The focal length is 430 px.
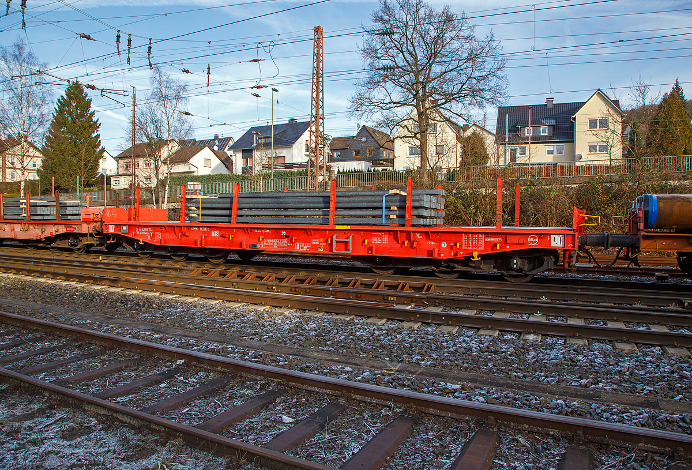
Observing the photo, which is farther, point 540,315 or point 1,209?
point 1,209

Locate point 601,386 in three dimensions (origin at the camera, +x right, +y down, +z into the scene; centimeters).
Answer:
(263, 155, 443)

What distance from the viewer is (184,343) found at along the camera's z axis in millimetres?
5809

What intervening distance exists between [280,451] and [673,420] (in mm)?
3241

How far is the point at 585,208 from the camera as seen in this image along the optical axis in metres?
18.7

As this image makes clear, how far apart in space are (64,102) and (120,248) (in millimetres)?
41034

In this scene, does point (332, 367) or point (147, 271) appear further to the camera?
point (147, 271)

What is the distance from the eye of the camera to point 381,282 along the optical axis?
9180mm

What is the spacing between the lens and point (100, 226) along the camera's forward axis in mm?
14773

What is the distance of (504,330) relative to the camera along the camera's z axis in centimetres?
638

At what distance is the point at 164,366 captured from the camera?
4.96 metres

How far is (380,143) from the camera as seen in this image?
3222 centimetres

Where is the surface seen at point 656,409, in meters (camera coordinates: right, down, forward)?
(2.77, 1.56, 3.84)

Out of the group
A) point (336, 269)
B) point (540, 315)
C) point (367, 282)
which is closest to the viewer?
point (540, 315)

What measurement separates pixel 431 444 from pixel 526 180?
18892 millimetres

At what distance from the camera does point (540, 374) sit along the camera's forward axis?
4.71 m

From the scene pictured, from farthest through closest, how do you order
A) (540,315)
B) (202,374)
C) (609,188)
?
(609,188) → (540,315) → (202,374)

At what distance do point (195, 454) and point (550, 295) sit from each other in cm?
717

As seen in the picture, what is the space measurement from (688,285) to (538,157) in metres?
46.2

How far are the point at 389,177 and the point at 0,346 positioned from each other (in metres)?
22.9

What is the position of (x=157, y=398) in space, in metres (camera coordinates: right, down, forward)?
(-1.82, 1.58, 4.14)

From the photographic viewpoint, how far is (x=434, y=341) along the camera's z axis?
585cm

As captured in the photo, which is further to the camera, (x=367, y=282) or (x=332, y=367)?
(x=367, y=282)
